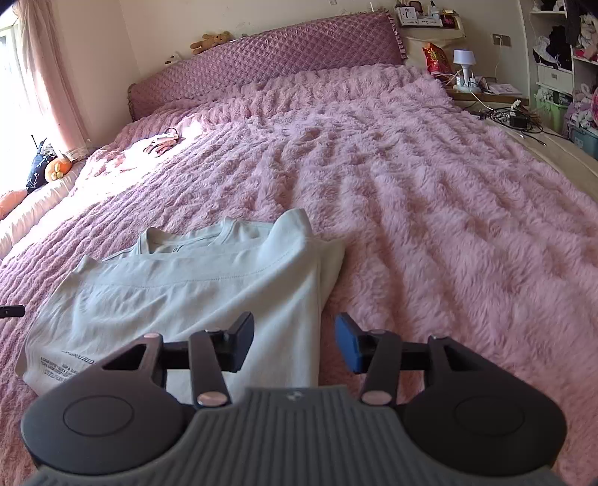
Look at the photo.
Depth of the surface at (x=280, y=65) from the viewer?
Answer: 144.9 cm.
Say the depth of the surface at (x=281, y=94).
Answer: 125.7 cm.
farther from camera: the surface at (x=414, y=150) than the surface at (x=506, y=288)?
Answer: Yes.
